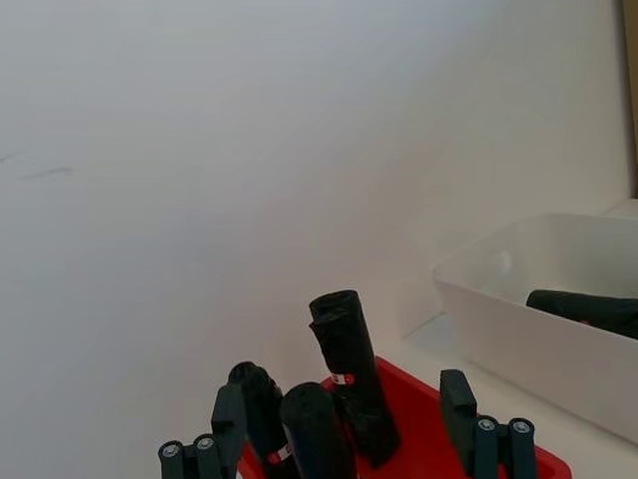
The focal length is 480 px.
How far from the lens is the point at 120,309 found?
18.47 inches

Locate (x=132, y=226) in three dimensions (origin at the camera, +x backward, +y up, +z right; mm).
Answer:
(-465, 12, -180)

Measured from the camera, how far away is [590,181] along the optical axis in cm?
75.8

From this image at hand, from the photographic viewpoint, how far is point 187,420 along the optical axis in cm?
51.6

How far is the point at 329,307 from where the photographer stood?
1.417 feet

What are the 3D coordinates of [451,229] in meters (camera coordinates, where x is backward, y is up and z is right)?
(-0.645, 0.014, 0.178)

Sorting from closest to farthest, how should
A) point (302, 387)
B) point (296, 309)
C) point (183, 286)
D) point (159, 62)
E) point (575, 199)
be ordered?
point (302, 387) → point (159, 62) → point (183, 286) → point (296, 309) → point (575, 199)

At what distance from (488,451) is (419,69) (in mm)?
525

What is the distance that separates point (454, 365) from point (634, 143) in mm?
507

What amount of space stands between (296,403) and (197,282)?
23.1 centimetres

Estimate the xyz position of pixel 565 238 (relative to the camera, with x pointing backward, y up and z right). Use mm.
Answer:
(-580, 1, 299)

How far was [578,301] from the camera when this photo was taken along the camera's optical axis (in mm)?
481

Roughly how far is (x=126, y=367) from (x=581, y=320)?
0.454m

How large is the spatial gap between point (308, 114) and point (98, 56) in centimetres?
21.5

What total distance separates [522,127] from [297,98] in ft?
1.142

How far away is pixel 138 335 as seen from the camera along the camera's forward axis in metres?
0.480

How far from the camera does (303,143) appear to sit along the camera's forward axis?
1.751 ft

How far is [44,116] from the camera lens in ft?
1.375

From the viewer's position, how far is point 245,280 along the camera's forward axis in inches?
20.65

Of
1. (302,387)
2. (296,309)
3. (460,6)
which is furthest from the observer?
(460,6)

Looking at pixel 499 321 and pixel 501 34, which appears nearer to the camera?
pixel 499 321

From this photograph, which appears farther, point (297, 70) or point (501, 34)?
point (501, 34)

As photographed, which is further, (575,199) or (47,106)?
(575,199)
